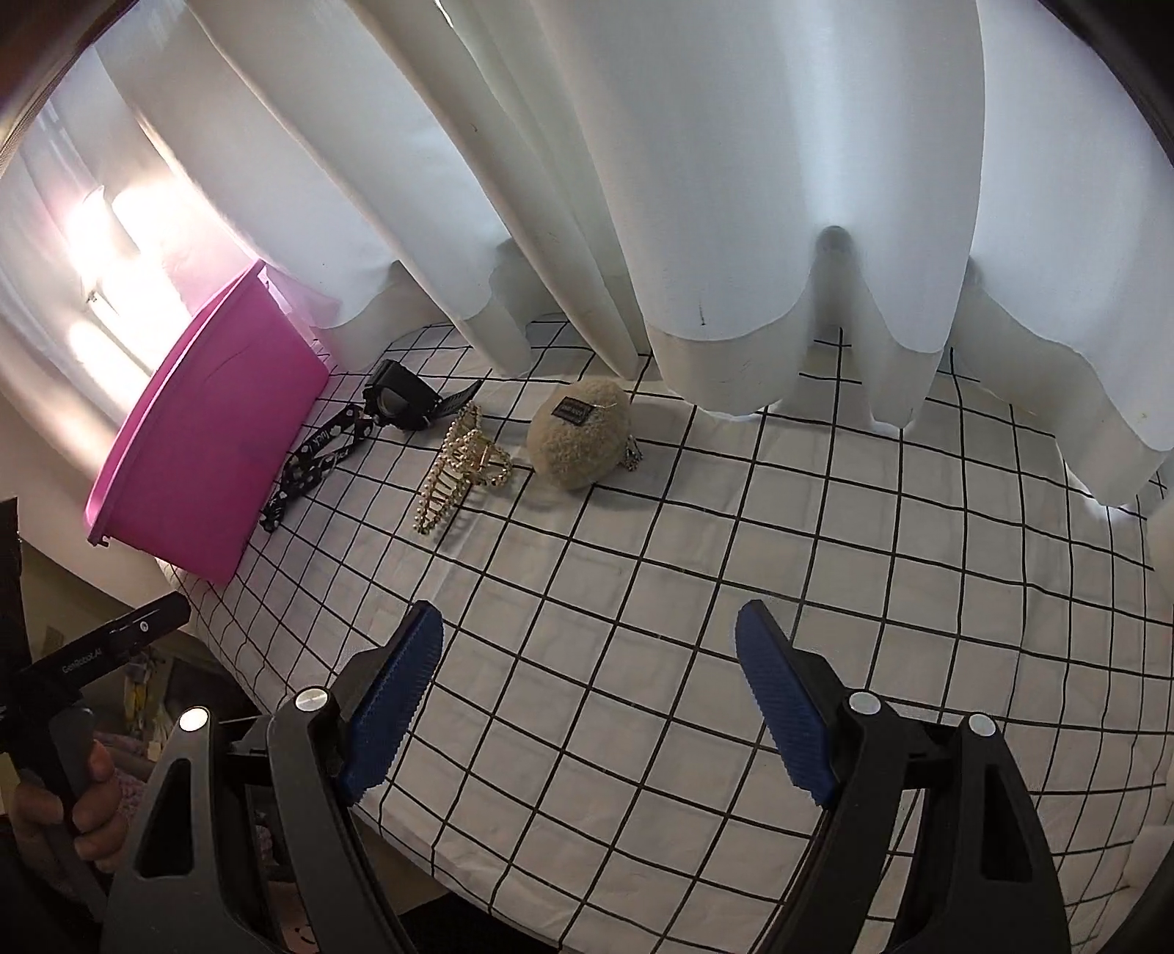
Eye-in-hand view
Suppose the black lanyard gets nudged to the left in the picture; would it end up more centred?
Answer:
no
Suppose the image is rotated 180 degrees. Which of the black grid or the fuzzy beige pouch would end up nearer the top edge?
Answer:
the black grid
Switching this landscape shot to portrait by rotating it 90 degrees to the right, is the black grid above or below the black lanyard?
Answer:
below
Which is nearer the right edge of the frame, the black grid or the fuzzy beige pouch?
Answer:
the black grid
